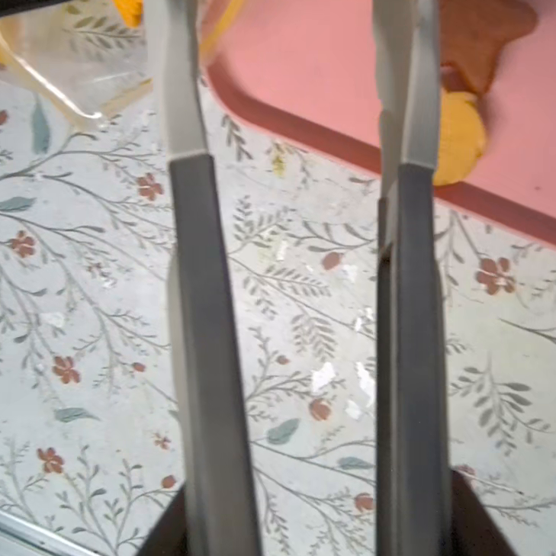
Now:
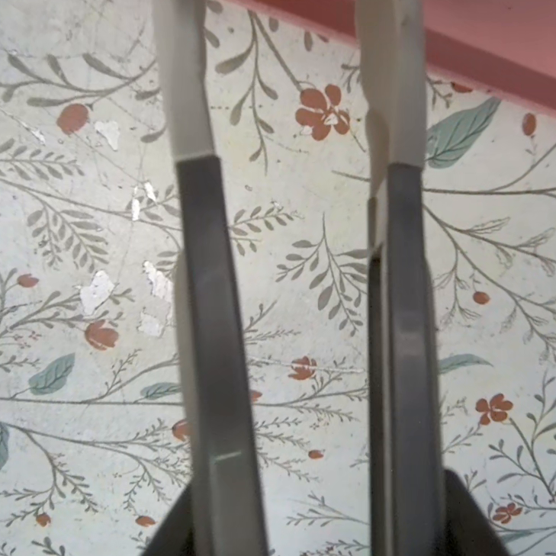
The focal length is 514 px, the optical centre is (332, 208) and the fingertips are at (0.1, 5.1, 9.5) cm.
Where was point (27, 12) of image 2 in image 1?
[318, 198]
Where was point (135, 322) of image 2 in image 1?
[343, 405]
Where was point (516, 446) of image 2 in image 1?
out of view
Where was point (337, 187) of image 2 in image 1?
[502, 331]
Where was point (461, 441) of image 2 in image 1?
out of view
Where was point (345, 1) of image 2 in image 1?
[514, 205]
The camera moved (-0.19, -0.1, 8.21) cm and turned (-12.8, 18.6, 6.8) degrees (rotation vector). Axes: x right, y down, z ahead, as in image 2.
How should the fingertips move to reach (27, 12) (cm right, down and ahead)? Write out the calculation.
Same point in image 1: (318, 198)
Lens distortion: small
Without the rotation = (318, 198) rotated by (12.8, -18.6, -6.8) degrees = (131, 88)
Disparity in x = 131 - 27 = 104 px
Pixels from centre = 131 - 332 = -201 px
Depth = (focal length * move right - pixels from centre * move ahead) / disparity = (514 * (-0.19) - (-201) * 8.21) / 104 = (-97.66 - (-1650.21)) / 104 = 1552.55 / 104 = 14.9 cm
Right of the camera: about -8.8 cm
Down from the camera: about -5.3 cm
From the fingertips = (right, down, depth) - fingertips = (-8.8, -5.3, 14.9) - (0.1, 5.1, 9.5) = (-8.9, -10.4, 5.4) cm
Would closing now pinch that exact spot? no
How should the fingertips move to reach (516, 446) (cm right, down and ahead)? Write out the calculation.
Same point in image 1: out of view, so can't triangulate
Depth by eye: about 26.0 cm
Right of the camera: about 9.3 cm
Down from the camera: about 11.3 cm
From the fingertips = (right, down, depth) - fingertips = (9.3, 11.3, 26.0) - (0.1, 5.1, 9.5) = (9.2, 6.2, 16.5) cm
Would closing now pinch that exact spot? no
